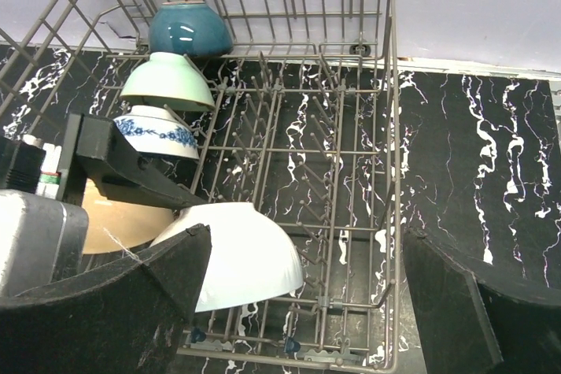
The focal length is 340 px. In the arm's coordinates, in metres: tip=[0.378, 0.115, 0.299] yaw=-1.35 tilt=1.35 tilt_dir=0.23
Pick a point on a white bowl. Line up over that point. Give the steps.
White bowl: pixel (256, 271)
Going straight down, the gripper lands at: (332, 317)
Gap right in the image ≈ -0.039 m
Gap up in the image ≈ 0.001 m
Image right, in the arm's axes = (cos(yaw), sin(yaw)) = (cos(-1.35), sin(-1.35)) = (0.219, -0.976)
Image up, in the arm's axes = (-sin(yaw), cos(yaw)) = (0.976, 0.219)
Move = gap right × image right + gap up × image up = -0.039 × (0.219, -0.976) + 0.001 × (0.976, 0.219) = (-0.008, 0.038) m
New position = tip + move = (0.378, 0.115) + (-0.008, 0.038) = (0.370, 0.153) m
Distance to move = √((-0.008)² + 0.038²) = 0.039 m
Lined up before the move (within 0.02 m)? 0.039 ≥ 0.02, so no
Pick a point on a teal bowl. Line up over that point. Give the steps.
Teal bowl: pixel (188, 31)
Going straight down, the gripper lands at: (332, 317)
Gap right in the image ≈ -0.185 m
Gap up in the image ≈ 0.366 m
Image right, in the arm's axes = (cos(yaw), sin(yaw)) = (cos(-1.35), sin(-1.35)) = (0.219, -0.976)
Image up, in the arm's axes = (-sin(yaw), cos(yaw)) = (0.976, 0.219)
Move = gap right × image right + gap up × image up = -0.185 × (0.219, -0.976) + 0.366 × (0.976, 0.219) = (0.317, 0.261) m
New position = tip + move = (0.378, 0.115) + (0.317, 0.261) = (0.695, 0.376) m
Distance to move = √(0.317² + 0.261²) = 0.411 m
Lined up before the move (within 0.02 m)? 0.411 ≥ 0.02, so no
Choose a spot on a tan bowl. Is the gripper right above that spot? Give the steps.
Tan bowl: pixel (134, 222)
Going straight down, the gripper lands at: (332, 317)
Gap right in the image ≈ -0.188 m
Gap up in the image ≈ 0.077 m
Image right, in the arm's axes = (cos(yaw), sin(yaw)) = (cos(-1.35), sin(-1.35)) = (0.219, -0.976)
Image up, in the arm's axes = (-sin(yaw), cos(yaw)) = (0.976, 0.219)
Move = gap right × image right + gap up × image up = -0.188 × (0.219, -0.976) + 0.077 × (0.976, 0.219) = (0.034, 0.200) m
New position = tip + move = (0.378, 0.115) + (0.034, 0.200) = (0.412, 0.315) m
Distance to move = √(0.034² + 0.200²) = 0.203 m
Lined up (within 0.02 m)? 0.203 ≥ 0.02, so no
